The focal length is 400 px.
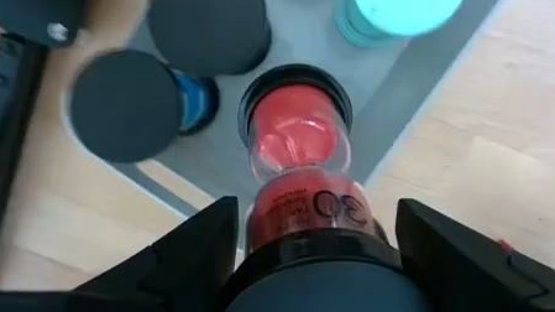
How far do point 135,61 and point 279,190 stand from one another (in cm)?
9.7

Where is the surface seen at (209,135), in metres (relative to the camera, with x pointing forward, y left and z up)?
(0.264, 0.045, 0.014)

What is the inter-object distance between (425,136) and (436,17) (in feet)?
0.401

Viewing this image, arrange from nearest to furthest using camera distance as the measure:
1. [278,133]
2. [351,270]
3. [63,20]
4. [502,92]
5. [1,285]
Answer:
1. [351,270]
2. [278,133]
3. [63,20]
4. [502,92]
5. [1,285]

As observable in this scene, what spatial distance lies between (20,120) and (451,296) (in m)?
0.274

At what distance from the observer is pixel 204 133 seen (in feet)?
0.867

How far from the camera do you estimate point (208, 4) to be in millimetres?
151

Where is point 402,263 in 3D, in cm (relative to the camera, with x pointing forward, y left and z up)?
(7.8, -2.4, -2.1)

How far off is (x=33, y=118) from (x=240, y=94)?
142mm

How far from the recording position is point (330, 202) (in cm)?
8.5

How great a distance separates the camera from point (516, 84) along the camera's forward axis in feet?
0.823

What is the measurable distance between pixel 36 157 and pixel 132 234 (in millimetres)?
85

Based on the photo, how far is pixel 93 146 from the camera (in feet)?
0.537

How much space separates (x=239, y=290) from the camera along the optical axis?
0.244 ft

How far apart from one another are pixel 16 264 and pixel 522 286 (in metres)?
0.328

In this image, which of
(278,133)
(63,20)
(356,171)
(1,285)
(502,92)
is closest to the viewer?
(278,133)

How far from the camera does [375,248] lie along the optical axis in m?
0.075

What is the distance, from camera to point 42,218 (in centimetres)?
28.3

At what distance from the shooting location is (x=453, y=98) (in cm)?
25.4

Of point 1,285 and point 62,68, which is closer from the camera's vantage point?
point 62,68

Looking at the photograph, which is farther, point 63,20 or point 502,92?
point 502,92

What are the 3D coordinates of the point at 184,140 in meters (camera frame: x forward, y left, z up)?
(0.266, 0.061, 0.010)

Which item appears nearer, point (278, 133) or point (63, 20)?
point (278, 133)
